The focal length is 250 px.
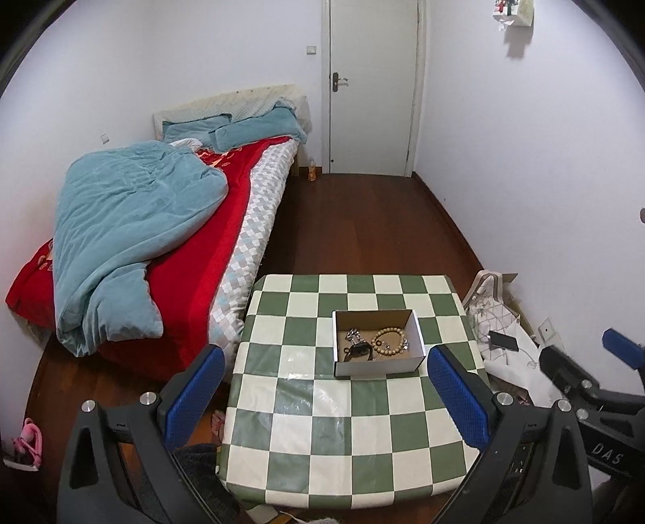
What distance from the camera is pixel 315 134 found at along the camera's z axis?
2.059 m

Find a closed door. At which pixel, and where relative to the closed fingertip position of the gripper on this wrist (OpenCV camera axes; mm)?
(373, 84), offset (438, -1714, 1571)

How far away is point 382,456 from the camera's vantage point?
35.0 cm

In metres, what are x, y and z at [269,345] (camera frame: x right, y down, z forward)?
(-0.122, 0.161, 0.527)

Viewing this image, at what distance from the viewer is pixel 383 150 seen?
2162 mm

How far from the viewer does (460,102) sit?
1.201 meters

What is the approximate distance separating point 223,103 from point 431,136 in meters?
1.882

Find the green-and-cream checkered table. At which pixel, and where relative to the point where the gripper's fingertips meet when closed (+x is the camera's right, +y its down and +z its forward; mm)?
(335,435), offset (20, 264, 254)

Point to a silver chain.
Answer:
[353, 335]

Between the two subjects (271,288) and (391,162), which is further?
(391,162)

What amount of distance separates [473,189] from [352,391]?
1.442m

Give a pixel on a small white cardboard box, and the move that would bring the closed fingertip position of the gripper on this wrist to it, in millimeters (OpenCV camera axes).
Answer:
(377, 367), offset (101, 146, 317)

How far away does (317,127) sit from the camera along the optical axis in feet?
6.584

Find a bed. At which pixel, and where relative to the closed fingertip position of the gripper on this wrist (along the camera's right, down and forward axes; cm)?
(168, 242), offset (-47.5, -12.8, 51.2)

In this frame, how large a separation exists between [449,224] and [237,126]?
185.3 cm

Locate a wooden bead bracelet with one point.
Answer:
(388, 341)

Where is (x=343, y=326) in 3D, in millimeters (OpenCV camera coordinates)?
(42, 118, 544)

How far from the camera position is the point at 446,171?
1.630 metres

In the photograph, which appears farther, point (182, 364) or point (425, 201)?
point (425, 201)

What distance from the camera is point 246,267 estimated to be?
0.714 meters

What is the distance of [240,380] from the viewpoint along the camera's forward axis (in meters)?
0.461

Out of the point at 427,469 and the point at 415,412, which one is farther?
the point at 415,412

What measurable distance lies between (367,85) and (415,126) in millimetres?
605
